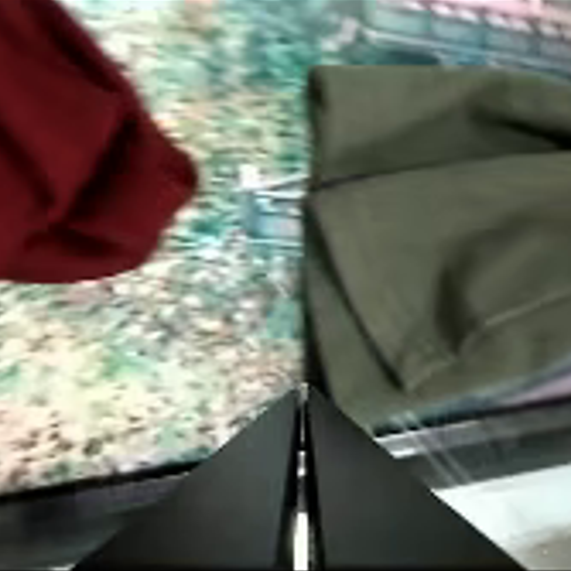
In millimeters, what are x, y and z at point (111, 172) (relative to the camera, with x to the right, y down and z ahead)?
(-58, -38, 276)

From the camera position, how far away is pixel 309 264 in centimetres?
32.8

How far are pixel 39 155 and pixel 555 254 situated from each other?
0.223m

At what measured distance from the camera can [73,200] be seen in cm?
26.9

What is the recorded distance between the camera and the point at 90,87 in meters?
0.265

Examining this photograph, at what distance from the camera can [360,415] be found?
1.186 ft

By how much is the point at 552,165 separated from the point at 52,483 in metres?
0.242

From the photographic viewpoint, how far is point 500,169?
1.107 ft

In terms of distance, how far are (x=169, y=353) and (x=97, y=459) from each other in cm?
5.3

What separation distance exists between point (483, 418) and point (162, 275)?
0.175 meters

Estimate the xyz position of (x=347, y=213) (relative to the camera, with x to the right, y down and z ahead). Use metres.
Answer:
(0.024, -0.028, 0.325)

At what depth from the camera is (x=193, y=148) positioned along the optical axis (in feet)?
0.973

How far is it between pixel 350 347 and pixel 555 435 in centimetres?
12.8

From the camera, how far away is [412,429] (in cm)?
37.7

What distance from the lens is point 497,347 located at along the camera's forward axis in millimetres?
368

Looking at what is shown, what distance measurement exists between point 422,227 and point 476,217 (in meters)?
0.025

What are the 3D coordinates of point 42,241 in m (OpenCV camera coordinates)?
(-0.082, -0.015, 0.278)

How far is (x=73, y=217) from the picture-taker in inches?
10.80
